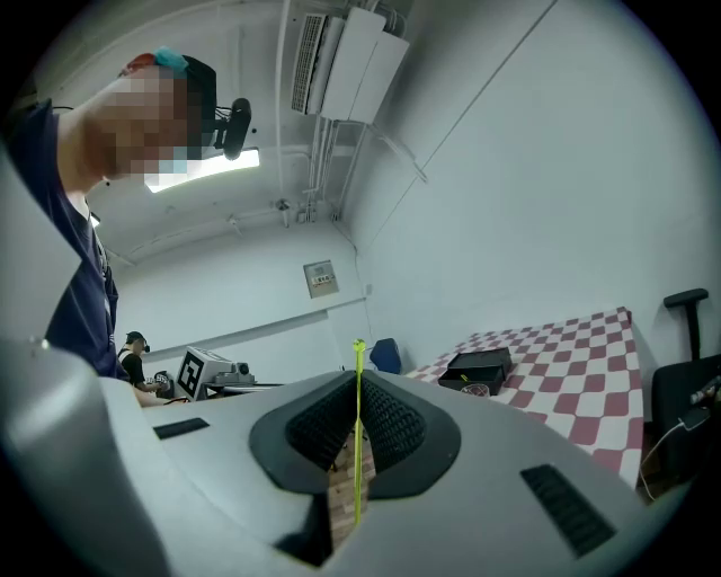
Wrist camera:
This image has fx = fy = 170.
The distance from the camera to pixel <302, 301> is 251 centimeters.
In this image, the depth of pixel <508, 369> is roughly 51 centimeters.
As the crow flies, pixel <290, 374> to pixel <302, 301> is 113 centimeters.
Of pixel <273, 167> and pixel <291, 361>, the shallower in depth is pixel <273, 167>.
